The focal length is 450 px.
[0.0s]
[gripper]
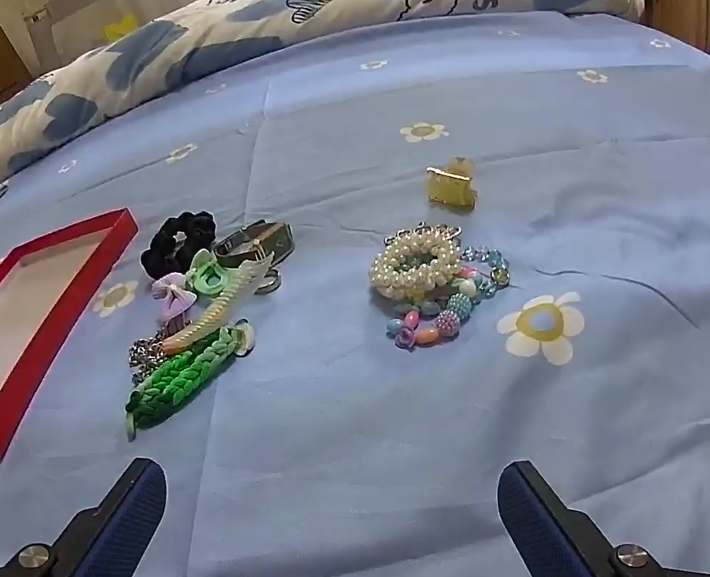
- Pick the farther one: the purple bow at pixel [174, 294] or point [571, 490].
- The purple bow at pixel [174, 294]
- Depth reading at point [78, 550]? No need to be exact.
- Approximately 62 millimeters
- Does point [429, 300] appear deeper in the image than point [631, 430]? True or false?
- True
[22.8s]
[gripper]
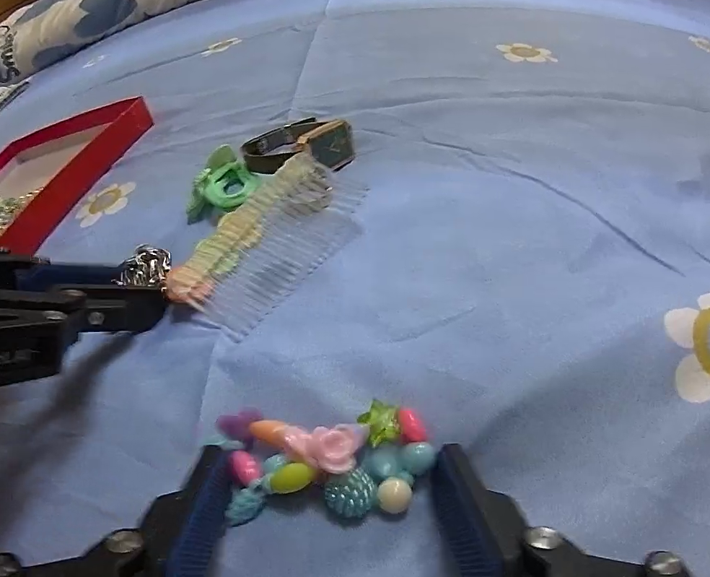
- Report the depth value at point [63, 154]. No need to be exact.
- Approximately 338 millimeters
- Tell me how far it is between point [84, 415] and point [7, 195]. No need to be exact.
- Approximately 327 millimeters
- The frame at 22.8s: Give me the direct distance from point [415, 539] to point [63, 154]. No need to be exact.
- Approximately 420 millimeters
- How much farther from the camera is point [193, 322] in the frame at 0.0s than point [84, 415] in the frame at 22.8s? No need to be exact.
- 138 millimeters
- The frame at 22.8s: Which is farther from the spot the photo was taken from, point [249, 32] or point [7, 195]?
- Point [249, 32]
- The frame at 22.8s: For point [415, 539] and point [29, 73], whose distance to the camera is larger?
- Point [29, 73]
